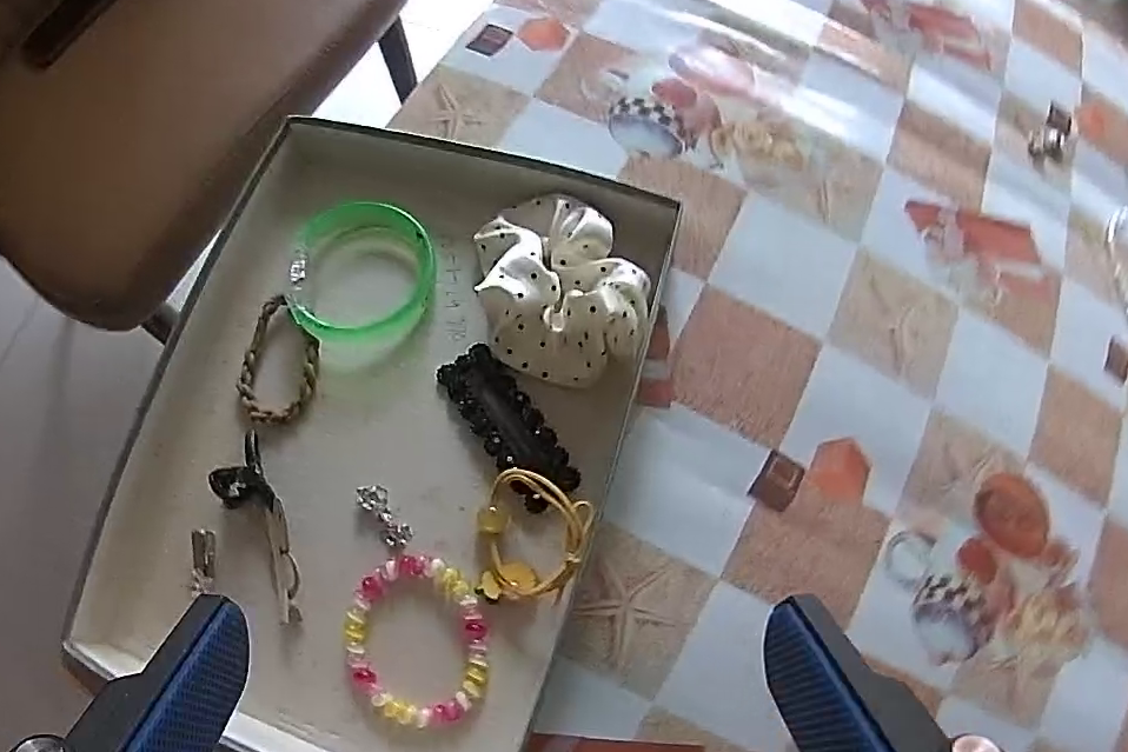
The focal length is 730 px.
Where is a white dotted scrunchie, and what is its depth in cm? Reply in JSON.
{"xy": [564, 306], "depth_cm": 30.6}
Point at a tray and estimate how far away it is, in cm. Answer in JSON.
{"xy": [380, 423], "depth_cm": 32.9}
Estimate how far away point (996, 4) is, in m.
0.384
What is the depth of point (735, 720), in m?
0.286
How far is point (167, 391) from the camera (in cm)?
31.8
